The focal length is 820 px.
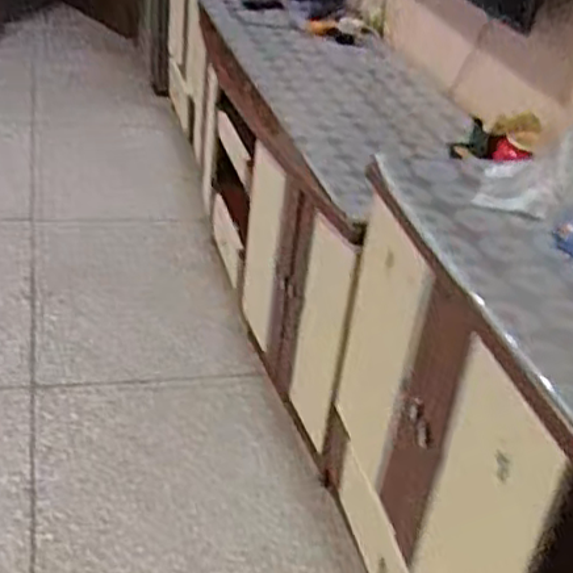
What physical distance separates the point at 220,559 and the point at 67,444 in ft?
1.370

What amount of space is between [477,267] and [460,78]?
1191mm

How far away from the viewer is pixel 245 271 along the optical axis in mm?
2061

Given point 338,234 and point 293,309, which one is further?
point 293,309

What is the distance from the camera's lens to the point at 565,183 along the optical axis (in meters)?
1.143

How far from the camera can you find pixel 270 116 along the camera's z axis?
1734 millimetres

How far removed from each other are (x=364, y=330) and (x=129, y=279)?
107.6 centimetres

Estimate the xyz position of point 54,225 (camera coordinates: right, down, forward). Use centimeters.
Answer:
(-68.9, -18.0, 252.5)

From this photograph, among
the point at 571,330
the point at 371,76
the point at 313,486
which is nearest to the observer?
the point at 571,330

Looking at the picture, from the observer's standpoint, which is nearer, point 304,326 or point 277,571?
point 277,571

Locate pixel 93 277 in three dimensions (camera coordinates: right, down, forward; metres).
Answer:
(-0.535, -0.022, 2.345)

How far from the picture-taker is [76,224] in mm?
2545

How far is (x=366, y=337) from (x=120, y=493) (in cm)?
58.7

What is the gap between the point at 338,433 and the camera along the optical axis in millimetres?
1577

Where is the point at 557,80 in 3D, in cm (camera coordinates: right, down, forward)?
(67.4, -51.0, 201.2)

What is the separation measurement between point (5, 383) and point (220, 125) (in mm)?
879

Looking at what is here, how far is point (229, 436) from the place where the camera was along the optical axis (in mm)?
1827

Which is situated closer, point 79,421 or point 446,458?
point 446,458

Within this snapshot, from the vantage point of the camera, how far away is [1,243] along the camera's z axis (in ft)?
7.917

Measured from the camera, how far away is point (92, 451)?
67.32 inches

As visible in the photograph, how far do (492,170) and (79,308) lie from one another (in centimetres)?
127.6

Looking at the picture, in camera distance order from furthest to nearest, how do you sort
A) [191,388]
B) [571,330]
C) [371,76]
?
[371,76]
[191,388]
[571,330]

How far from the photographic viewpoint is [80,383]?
189.6 cm
